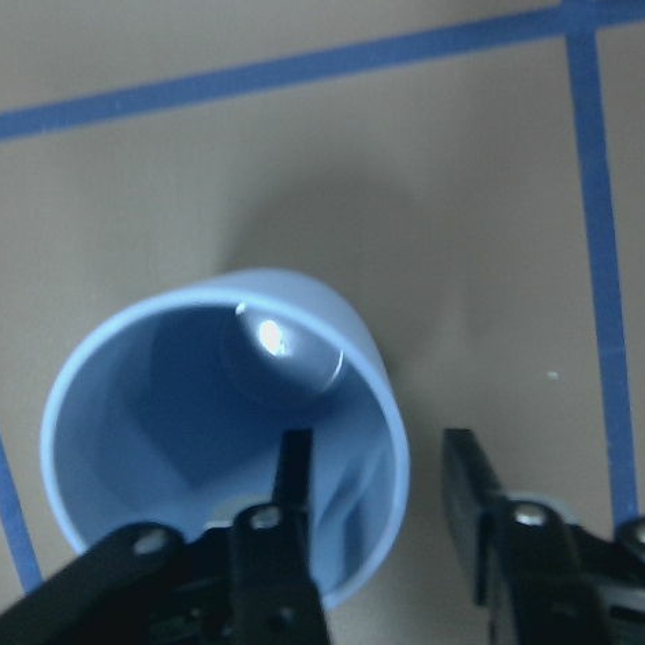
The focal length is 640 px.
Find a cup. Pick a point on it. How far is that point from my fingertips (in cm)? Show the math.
Where the fingertips would meet: pixel (380, 470), depth: about 15.9 cm
Cup: pixel (170, 409), depth: about 19.6 cm
Ahead = object depth - fingertip depth = 19.6 - 15.9 = 3.7 cm
Right of the fingertips: about -6.2 cm
Down from the fingertips: about -1.0 cm
Distance = sqrt(ahead^2 + right^2 + down^2) = sqrt(3.7^2 + (-6.2)^2 + (-1.0)^2) = 7.3 cm
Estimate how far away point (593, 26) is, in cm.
20.7
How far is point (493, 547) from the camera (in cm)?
11.2
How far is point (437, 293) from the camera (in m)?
0.23
